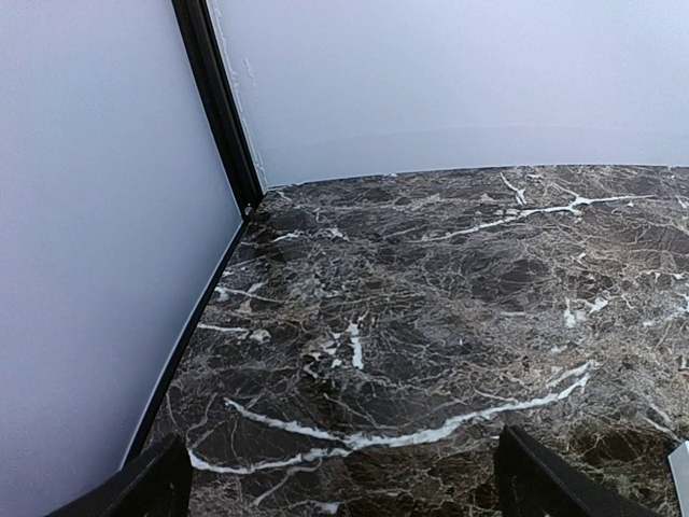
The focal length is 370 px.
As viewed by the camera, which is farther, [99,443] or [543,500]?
[99,443]

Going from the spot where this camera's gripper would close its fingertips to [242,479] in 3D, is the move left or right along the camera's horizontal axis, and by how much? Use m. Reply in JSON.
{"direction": "left", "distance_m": 0.054}

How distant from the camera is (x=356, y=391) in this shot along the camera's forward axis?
21.1 centimetres

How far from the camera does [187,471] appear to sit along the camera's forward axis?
9.0 cm

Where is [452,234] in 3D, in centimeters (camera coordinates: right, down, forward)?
(10.2, -2.2, 31.2)

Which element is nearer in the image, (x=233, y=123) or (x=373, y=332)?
(x=373, y=332)

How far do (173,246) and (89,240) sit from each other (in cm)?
11.0

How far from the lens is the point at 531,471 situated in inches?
2.78

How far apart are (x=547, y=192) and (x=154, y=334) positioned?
404 mm

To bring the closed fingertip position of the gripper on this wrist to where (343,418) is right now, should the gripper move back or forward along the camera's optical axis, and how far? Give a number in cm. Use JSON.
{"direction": "forward", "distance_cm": 10.5}

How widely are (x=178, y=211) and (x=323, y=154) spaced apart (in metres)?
0.200

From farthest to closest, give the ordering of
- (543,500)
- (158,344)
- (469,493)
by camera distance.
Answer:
(158,344), (469,493), (543,500)

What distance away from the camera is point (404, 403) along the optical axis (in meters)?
0.198

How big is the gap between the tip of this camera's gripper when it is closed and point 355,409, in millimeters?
114

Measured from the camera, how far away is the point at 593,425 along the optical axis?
0.154 meters

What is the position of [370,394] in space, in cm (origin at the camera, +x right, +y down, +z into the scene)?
(2.1, 7.9, 20.7)

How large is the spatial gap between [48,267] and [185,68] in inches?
11.18

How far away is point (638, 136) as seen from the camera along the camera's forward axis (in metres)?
0.358

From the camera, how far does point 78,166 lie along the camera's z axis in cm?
21.9

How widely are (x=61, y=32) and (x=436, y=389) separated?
35.9cm

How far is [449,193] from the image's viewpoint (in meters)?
0.369

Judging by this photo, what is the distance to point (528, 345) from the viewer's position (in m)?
0.209

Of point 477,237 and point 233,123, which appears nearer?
point 477,237

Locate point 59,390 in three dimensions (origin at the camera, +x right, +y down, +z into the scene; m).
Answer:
(-0.177, 0.084, 0.181)

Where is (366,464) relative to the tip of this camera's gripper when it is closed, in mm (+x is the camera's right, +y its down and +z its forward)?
(14, 53, 80)

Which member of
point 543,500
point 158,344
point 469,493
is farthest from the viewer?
point 158,344

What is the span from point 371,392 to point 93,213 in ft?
0.766
